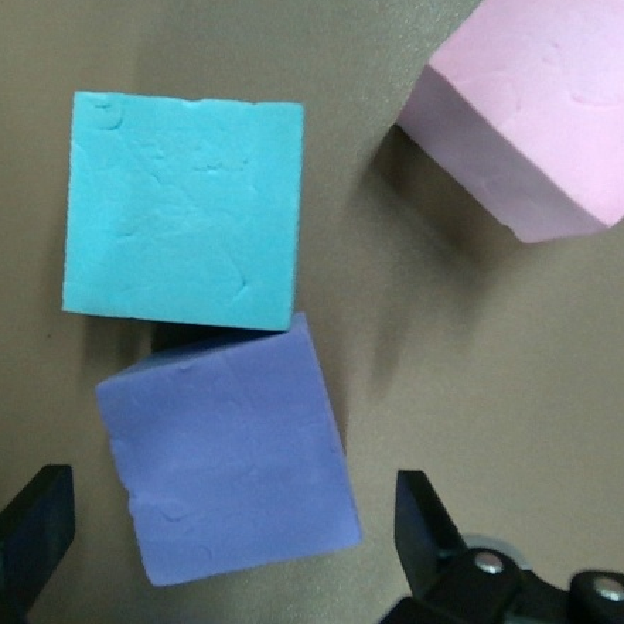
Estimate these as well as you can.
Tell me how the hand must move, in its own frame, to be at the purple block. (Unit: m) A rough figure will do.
0.00 meters to the left / 0.02 meters up / 0.02 meters back
